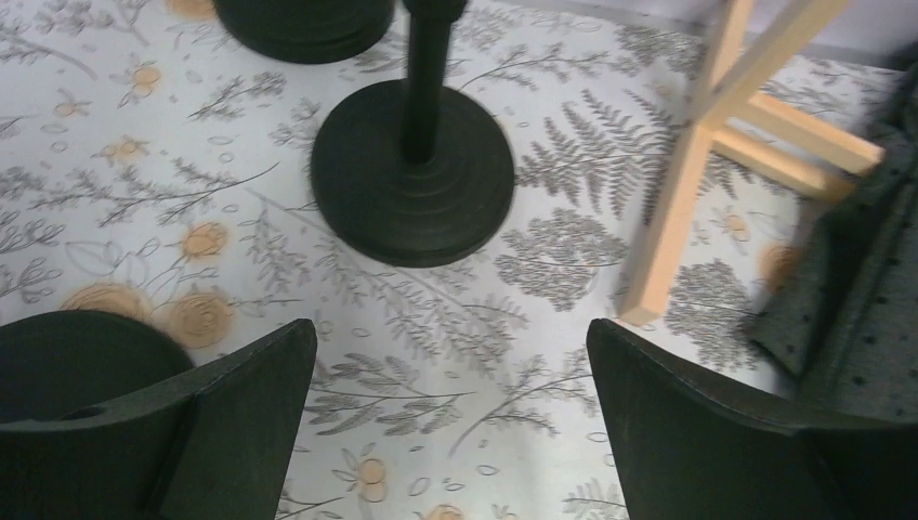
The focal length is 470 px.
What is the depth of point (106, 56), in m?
0.254
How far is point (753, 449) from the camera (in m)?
0.067
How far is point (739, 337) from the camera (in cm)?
24.9
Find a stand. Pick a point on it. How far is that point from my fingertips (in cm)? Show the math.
Where the fingertips would meet: at (454, 323), depth ≈ 14.9 cm
Stand: at (412, 159), depth ≈ 23.2 cm
Ahead = object depth − fingertip depth = 23.2 − 14.9 = 8.3 cm
Right of the fingertips ≈ -2.2 cm
Down from the fingertips ≈ -7.1 cm
Straight-line distance = √(ahead² + right² + down²) = √(8.3² + (-2.2)² + (-7.1)²) = 11.1 cm
